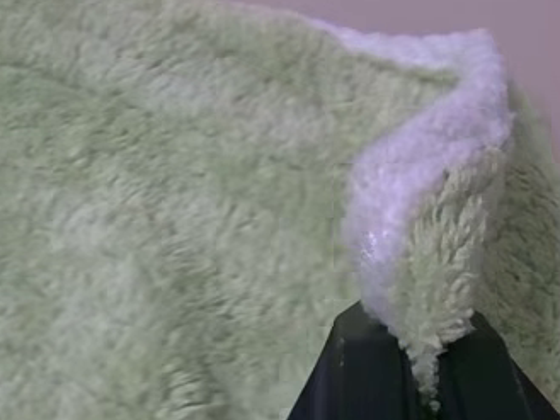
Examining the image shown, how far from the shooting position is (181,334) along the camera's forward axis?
93 millimetres

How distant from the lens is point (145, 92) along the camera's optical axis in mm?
122

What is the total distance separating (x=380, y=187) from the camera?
0.088 meters

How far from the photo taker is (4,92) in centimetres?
12.2

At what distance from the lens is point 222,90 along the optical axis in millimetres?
121

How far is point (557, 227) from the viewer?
10.8 cm

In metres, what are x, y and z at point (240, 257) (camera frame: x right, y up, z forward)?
(-0.006, -0.007, 0.103)

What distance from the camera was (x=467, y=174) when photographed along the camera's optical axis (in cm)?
8.6

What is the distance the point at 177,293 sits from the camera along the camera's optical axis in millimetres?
99

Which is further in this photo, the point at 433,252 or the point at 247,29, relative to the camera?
the point at 247,29

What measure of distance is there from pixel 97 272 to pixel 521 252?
0.064 meters

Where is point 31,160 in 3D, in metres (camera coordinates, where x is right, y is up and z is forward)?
(-0.041, 0.008, 0.114)

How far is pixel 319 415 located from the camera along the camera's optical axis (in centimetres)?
6.5

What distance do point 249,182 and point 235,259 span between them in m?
0.015

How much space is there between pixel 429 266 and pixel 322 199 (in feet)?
0.111

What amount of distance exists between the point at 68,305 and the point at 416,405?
0.174ft

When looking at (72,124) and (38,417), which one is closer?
(38,417)

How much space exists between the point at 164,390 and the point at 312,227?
0.035 m

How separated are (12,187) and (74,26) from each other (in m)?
0.037

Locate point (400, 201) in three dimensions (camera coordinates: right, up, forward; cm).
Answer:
(1.5, 0.1, 8.4)
